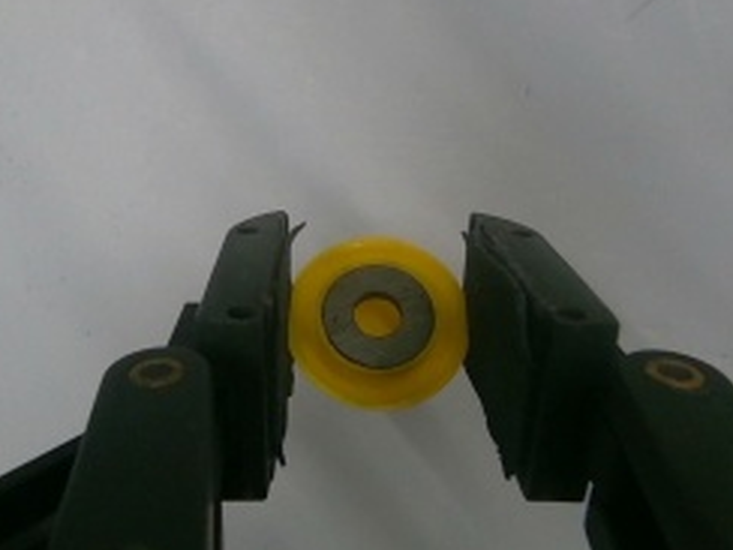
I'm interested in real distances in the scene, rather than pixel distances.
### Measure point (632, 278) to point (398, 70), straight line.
Roughly 2.7 inches

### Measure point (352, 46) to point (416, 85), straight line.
Roughly 0.7 inches

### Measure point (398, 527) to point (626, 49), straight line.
Roughly 4.5 inches

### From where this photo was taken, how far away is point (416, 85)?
Roughly 5.8 inches

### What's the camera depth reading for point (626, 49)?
Roughly 5.8 inches

